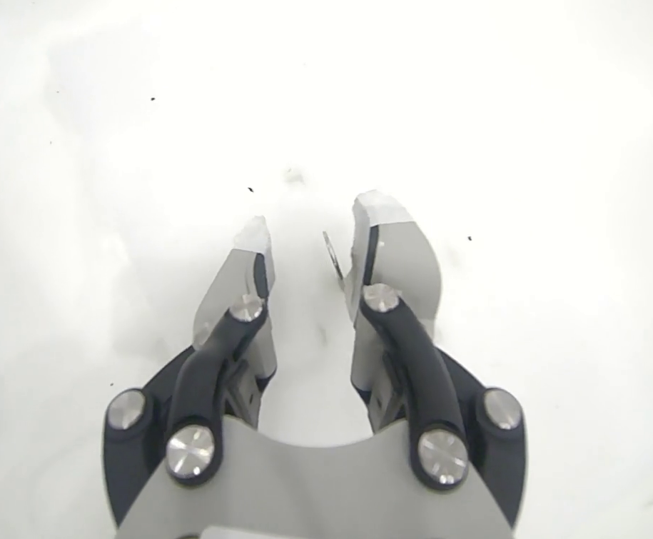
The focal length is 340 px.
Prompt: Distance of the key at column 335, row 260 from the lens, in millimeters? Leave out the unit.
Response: 137

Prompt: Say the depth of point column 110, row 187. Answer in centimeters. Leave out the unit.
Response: 11.9

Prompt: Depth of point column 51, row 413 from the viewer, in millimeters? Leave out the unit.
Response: 120

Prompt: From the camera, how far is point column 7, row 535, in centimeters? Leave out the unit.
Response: 11.9

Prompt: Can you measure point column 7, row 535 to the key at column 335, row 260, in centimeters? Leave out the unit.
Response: 16.3

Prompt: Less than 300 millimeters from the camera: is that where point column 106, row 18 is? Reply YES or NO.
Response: YES.

